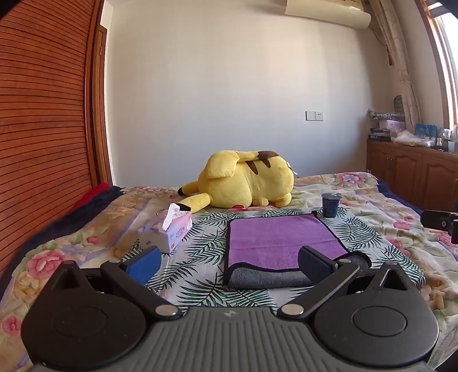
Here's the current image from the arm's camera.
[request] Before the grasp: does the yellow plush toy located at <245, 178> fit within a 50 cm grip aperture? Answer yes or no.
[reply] yes
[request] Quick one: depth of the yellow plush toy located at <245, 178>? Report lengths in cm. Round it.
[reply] 81 cm
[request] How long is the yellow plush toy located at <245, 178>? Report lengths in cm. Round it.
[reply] 45 cm
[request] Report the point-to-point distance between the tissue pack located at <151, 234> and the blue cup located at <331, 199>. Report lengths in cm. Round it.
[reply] 53 cm
